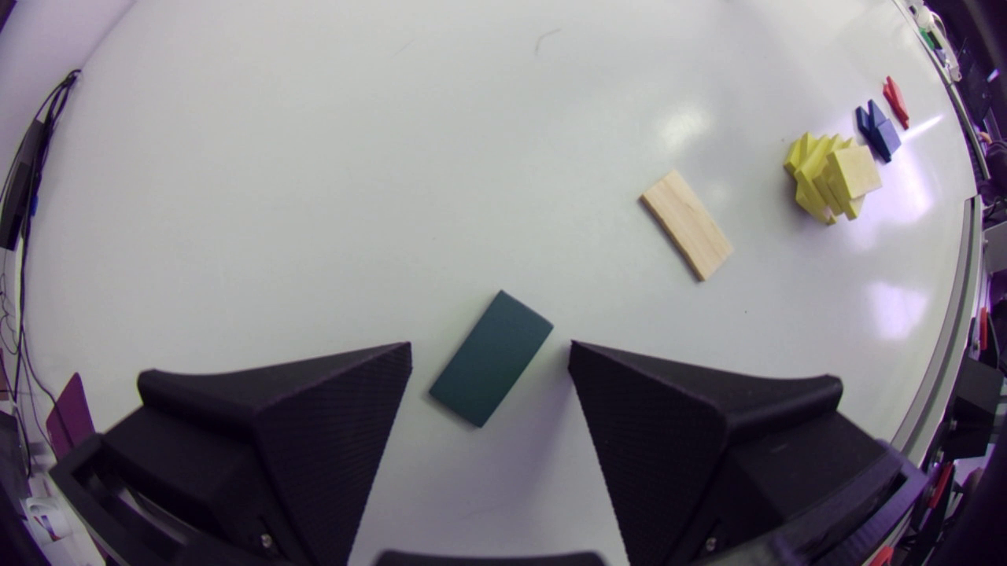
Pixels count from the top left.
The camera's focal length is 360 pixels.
> What does the green brick seen at (x=492, y=373) measure across? Answer in mm. Answer in JSON.
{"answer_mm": 22}
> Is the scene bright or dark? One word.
Bright
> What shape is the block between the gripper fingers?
It is a flat rectangular block.
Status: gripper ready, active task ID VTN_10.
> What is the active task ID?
The active task ID is VTN_10.
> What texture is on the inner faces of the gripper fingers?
Fine parallel ridges
